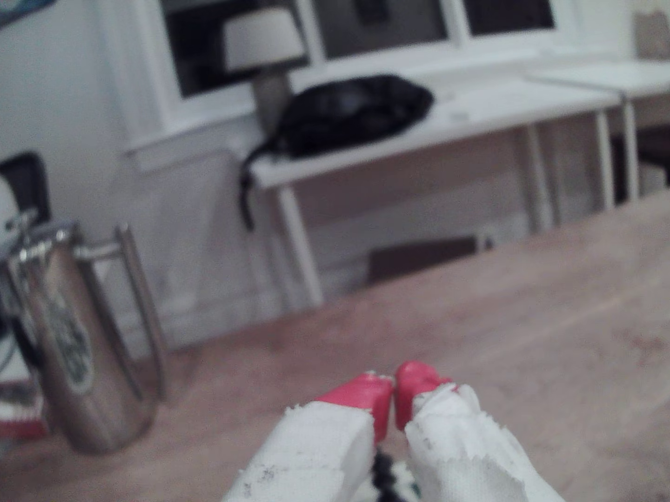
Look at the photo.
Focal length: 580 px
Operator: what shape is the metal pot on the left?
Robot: It's a roughly cylindrical pot with a long handle on one side.
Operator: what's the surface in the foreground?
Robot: a wooden tabletop
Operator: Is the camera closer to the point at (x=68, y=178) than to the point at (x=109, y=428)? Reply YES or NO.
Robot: NO
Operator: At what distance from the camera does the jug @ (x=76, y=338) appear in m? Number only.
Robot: 0.38
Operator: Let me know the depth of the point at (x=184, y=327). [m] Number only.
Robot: 1.76
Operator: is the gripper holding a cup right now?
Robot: no, no cup in the gripper
